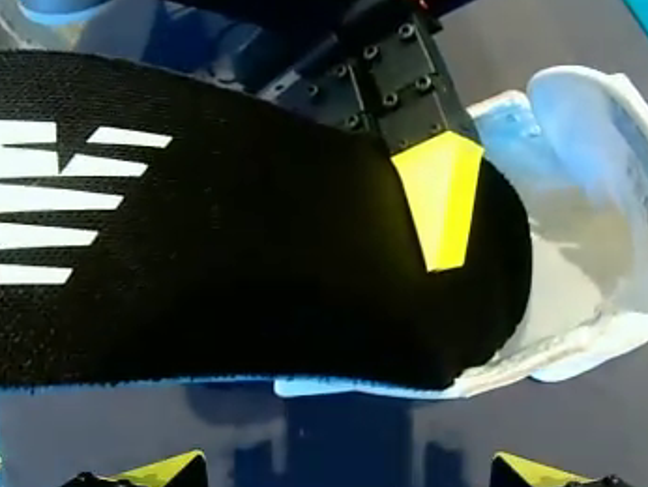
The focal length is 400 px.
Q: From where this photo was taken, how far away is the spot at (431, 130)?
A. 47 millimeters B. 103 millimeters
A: B
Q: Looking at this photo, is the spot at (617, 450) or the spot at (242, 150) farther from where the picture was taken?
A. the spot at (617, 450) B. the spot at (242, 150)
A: A
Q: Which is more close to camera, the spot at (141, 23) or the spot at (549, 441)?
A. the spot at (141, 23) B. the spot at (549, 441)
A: B
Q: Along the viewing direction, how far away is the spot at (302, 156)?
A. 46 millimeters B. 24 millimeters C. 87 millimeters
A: C
